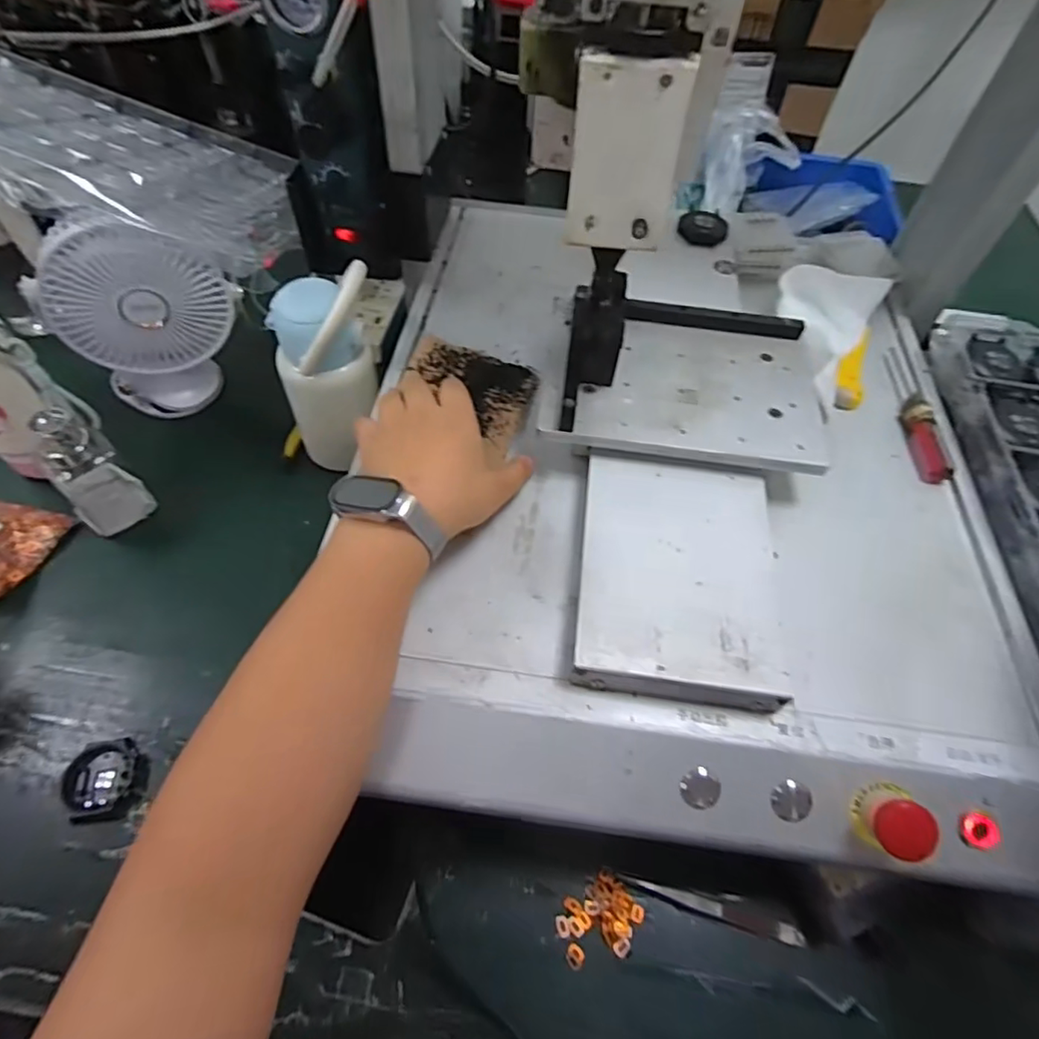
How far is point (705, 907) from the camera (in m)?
0.395
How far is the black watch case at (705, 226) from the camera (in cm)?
56.8
